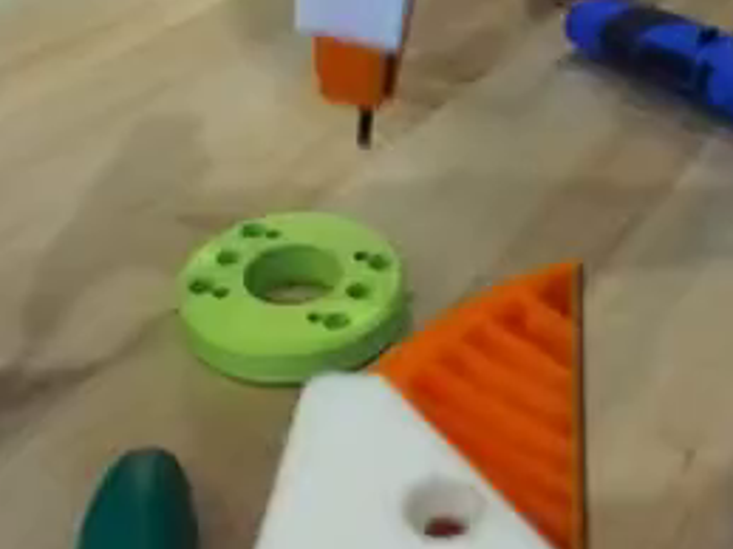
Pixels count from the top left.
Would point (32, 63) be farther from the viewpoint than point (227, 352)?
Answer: Yes.
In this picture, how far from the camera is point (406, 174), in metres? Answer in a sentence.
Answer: In camera coordinates, point (406, 174) has a depth of 0.517 meters.
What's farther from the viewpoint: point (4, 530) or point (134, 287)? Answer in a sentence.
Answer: Between point (4, 530) and point (134, 287), the object deeper in the scene is point (134, 287).
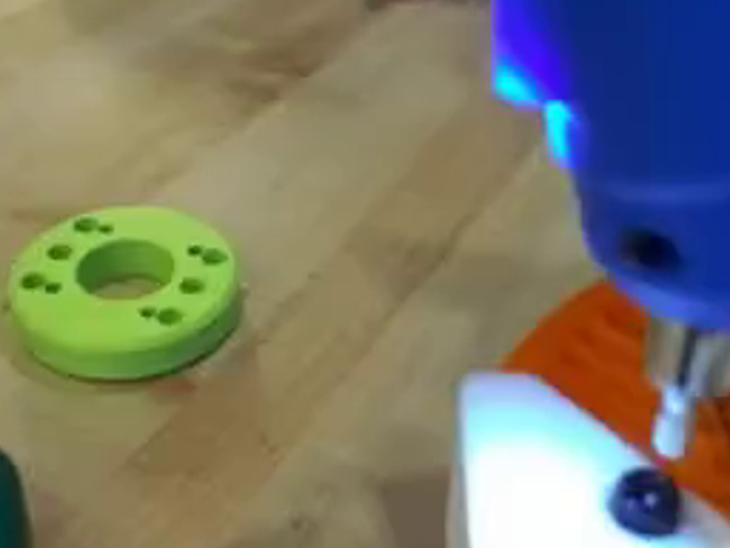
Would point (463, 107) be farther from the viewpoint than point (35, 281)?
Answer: Yes.
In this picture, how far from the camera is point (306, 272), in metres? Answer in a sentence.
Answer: In camera coordinates, point (306, 272) has a depth of 0.450 meters.
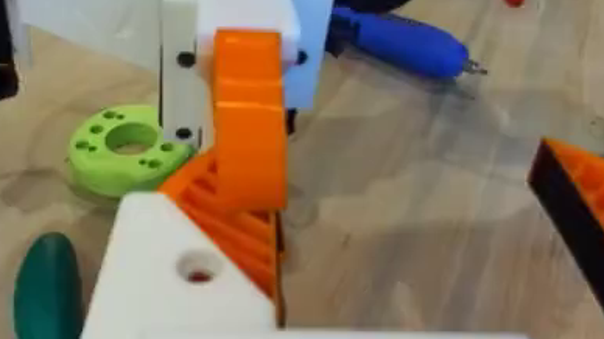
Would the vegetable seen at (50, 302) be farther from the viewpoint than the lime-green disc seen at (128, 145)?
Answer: No.
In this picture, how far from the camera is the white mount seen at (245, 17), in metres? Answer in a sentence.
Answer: In camera coordinates, the white mount seen at (245, 17) has a depth of 0.172 meters.
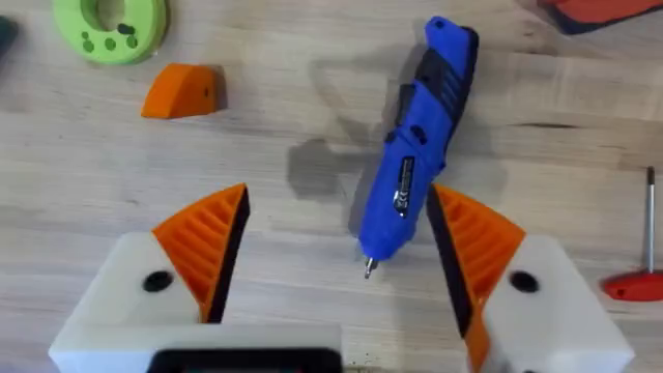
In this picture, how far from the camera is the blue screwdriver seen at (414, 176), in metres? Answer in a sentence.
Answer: In camera coordinates, the blue screwdriver seen at (414, 176) has a depth of 0.305 meters.
